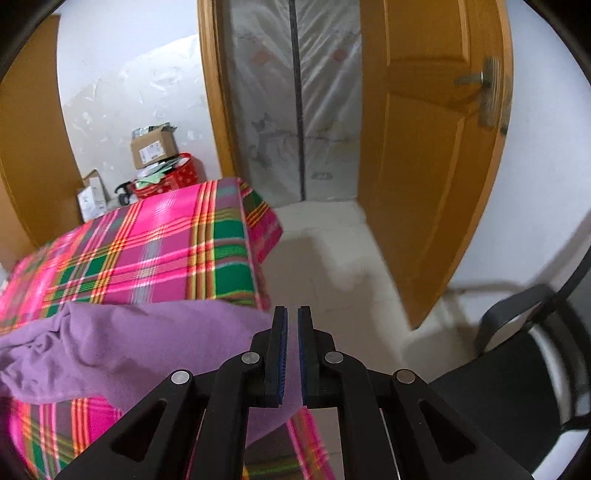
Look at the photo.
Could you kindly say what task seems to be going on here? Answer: Possibly handling or folding laundry
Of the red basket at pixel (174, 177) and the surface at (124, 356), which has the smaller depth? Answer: the surface at (124, 356)
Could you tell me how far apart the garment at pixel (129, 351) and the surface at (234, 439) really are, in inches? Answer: 5.8 inches
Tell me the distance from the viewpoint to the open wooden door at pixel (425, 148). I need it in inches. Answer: 24.8 inches
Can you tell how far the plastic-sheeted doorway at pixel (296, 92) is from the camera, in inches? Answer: 42.6 inches
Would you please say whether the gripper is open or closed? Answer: Slightly open
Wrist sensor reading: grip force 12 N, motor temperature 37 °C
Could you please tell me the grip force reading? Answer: 12 N
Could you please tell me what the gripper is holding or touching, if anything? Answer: The gripper does not appear to be holding anything.
